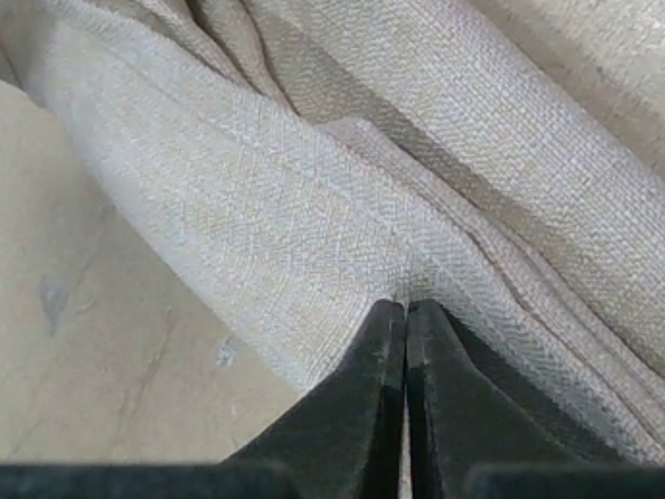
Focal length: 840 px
In three-dimensional space, how far apart are the spot at (382,110) and the spot at (234,220)?
The distance is about 3.7 cm.
Distance between the spot at (178,291) and the spot at (286,299) please
6.4 cm
How far is the spot at (186,74) located from the spot at (450,465)?
It's about 11.7 cm.
is the spot at (186,74) nearer to camera compared to the spot at (569,178)
(Y/N)
N
the spot at (450,465) vs the spot at (382,110), which is further away
The spot at (382,110), it's more distant.
Depth of the spot at (234,220) from the viewer?
It's 16.9 cm away.
